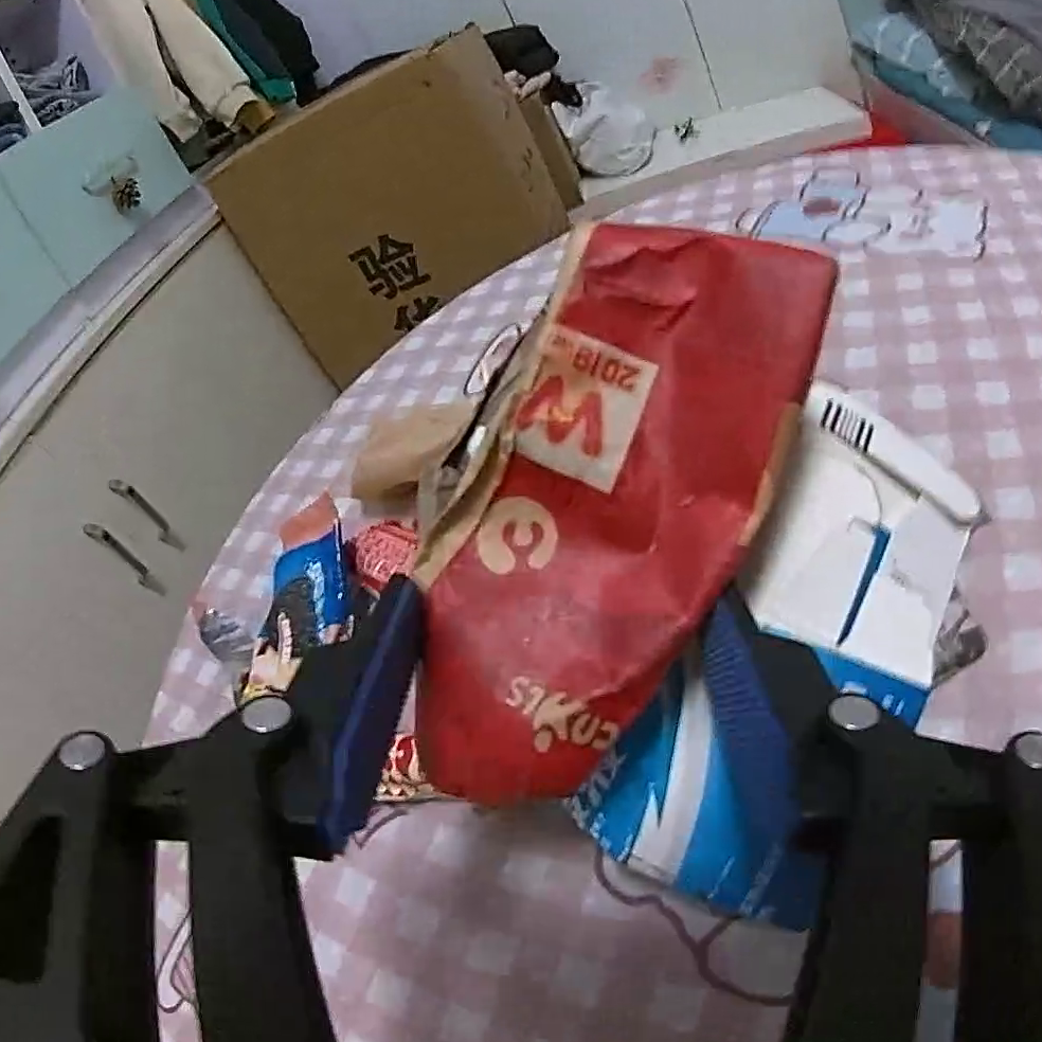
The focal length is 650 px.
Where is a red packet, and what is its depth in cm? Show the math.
Position in the image: (611, 501)
Opposite edges: (484, 449), (734, 573)
Size in the image = √((734 − 484)² + (573 − 449)²) = 279 px
Physical size ≈ 5.2 cm
Distance = focal length × physical size ÷ size in the image = 650 × 5.2 ÷ 279 = 12.1 cm
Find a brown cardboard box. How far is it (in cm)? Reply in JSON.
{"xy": [546, 128], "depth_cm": 119.4}
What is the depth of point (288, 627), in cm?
22.3
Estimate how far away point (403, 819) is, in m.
0.16
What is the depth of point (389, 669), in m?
0.09
